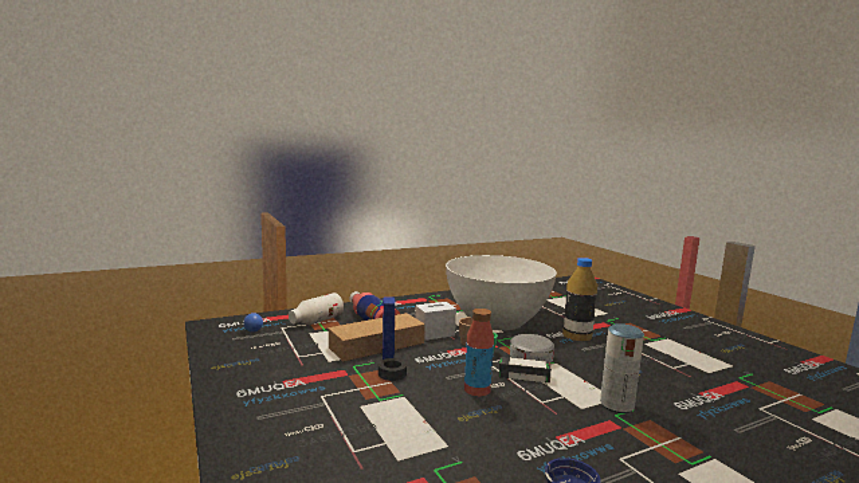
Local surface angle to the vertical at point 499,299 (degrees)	17 degrees
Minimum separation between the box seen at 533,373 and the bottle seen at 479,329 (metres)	0.042 meters
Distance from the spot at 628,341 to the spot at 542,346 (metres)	0.216 meters
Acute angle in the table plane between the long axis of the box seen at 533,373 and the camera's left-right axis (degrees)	10 degrees
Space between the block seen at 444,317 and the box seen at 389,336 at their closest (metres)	0.095 meters
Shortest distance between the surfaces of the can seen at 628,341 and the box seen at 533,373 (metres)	0.090 meters
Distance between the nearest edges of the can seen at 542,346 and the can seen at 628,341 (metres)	0.136 meters
